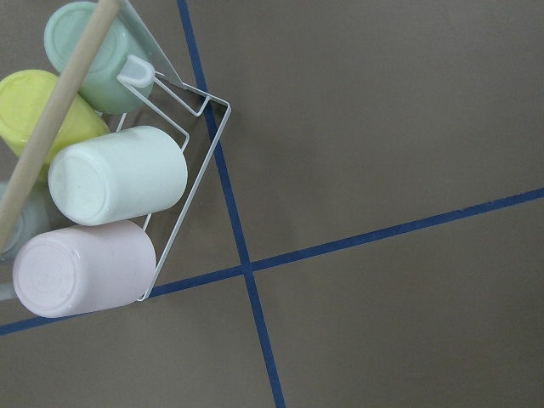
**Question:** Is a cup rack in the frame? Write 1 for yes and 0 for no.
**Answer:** 1

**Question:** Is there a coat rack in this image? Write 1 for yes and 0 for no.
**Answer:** 0

